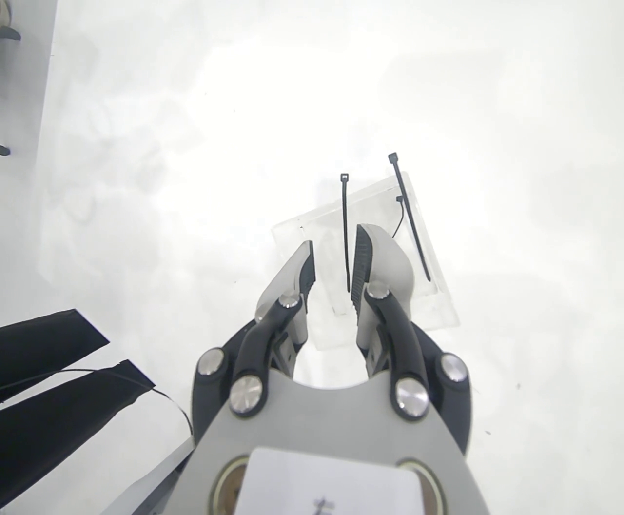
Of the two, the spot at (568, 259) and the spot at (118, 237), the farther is the spot at (118, 237).
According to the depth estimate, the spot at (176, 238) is 0.224 metres from the camera.
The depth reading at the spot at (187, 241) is 0.221 metres.
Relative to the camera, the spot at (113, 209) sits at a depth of 0.241 metres.
